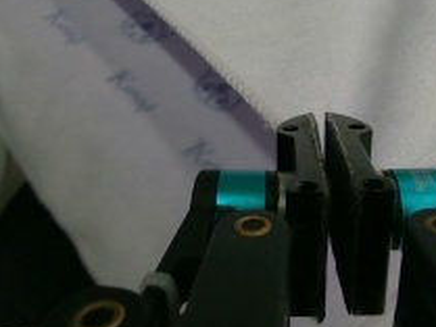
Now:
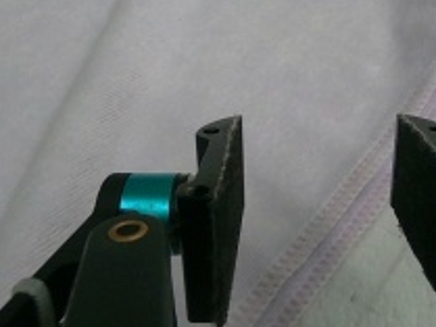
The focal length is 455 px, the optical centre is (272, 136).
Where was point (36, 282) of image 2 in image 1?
on the gripper
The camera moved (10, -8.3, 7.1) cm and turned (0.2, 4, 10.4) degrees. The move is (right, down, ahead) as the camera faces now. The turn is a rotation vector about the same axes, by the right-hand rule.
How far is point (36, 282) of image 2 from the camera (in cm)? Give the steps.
Match in image 1: it moves with the camera, so can't triangulate
Depth ≈ 6.4 cm
